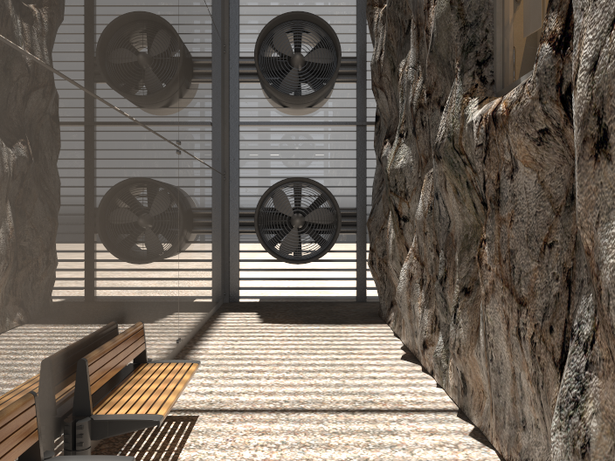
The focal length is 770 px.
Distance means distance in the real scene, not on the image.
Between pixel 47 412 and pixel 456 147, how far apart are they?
364 cm

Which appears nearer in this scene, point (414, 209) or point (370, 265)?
point (414, 209)

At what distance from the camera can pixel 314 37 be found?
47.6ft

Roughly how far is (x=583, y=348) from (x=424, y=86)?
5.55 meters

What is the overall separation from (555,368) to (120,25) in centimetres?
424

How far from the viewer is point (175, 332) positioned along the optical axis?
911cm

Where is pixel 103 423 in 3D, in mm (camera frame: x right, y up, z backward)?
(-1250, -1185, -4740)

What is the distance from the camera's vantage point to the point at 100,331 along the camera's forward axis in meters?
5.65

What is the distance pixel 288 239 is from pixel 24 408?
431 inches

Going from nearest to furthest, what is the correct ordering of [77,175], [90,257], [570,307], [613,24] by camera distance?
[613,24], [570,307], [77,175], [90,257]

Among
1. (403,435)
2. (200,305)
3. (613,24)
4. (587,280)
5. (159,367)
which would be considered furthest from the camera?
(200,305)

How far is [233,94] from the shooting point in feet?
50.9

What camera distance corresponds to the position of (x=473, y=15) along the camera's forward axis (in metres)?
6.13

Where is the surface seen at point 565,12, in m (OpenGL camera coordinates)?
(1.39, 1.17, -4.18)

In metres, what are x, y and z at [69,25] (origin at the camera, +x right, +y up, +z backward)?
(-1.50, 1.29, -4.84)

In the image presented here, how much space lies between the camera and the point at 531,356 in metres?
4.65

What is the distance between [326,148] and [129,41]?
30.4ft

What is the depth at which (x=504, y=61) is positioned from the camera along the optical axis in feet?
19.4

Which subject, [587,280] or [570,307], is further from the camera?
[570,307]

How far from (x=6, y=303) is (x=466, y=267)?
395cm

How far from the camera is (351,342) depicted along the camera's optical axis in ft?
34.2

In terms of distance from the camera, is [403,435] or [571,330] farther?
[403,435]

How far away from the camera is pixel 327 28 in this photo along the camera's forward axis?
14288 millimetres
